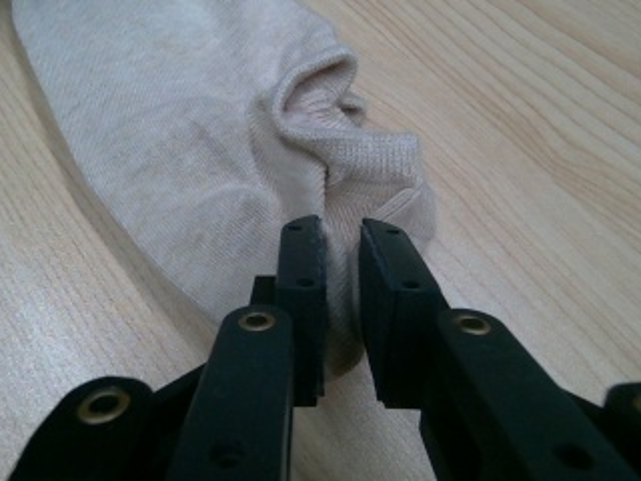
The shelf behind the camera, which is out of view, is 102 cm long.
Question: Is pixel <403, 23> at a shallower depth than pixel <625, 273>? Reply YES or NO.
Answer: NO

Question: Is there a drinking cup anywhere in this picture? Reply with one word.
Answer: No

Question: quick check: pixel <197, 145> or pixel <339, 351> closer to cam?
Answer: pixel <339, 351>

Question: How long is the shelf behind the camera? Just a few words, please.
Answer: 102 cm long

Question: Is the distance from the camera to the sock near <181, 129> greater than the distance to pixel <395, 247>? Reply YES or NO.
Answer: YES

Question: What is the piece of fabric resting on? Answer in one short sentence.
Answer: The fabric is resting on a light surface with a wood grain pattern.

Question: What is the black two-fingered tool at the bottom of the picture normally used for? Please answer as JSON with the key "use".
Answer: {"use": "gripping and picking up objects"}

